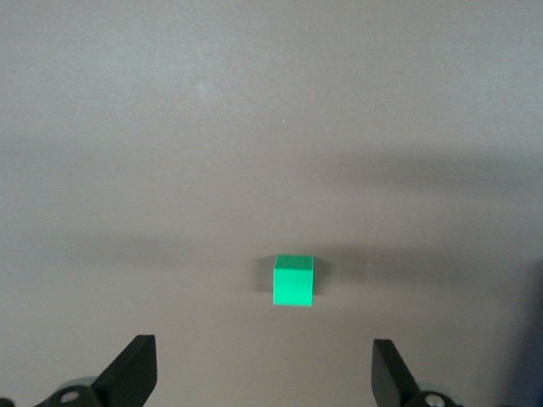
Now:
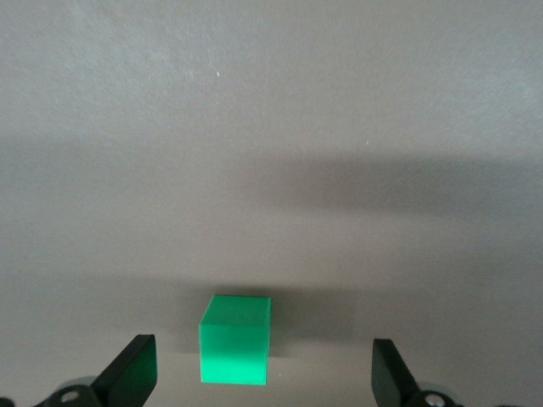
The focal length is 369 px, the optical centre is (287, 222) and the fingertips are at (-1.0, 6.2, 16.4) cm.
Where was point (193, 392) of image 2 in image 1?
[266, 310]
